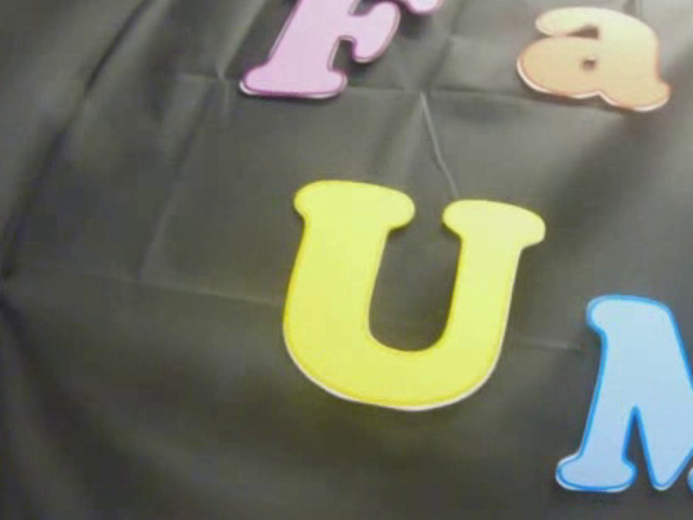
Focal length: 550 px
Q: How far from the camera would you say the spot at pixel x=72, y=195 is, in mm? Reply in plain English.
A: The spot at pixel x=72, y=195 lies at roughly 868 mm from the camera.
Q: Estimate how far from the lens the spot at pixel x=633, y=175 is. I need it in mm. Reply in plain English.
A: The camera sees the spot at pixel x=633, y=175 at a depth of 723 mm.
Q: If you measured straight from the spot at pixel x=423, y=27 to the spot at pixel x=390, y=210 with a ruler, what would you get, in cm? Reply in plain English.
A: The straight-line distance between the spot at pixel x=423, y=27 and the spot at pixel x=390, y=210 is 39.5 cm.
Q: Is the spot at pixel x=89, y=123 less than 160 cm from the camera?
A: yes
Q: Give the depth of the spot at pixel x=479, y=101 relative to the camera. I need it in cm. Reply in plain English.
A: From the viewpoint of this photo, the spot at pixel x=479, y=101 is 79.9 cm away.
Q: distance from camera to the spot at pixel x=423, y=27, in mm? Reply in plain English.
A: The estimated depth of the spot at pixel x=423, y=27 from the camera is 856 mm.
